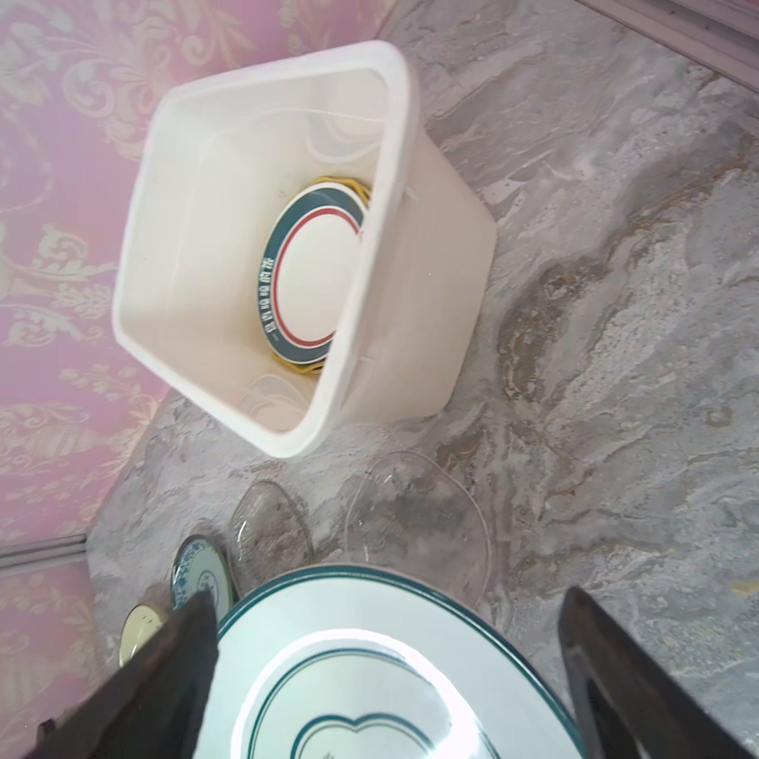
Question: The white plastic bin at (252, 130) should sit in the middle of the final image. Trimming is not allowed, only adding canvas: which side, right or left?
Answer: left

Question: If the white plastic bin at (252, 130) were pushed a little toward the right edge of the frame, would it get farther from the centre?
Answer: no

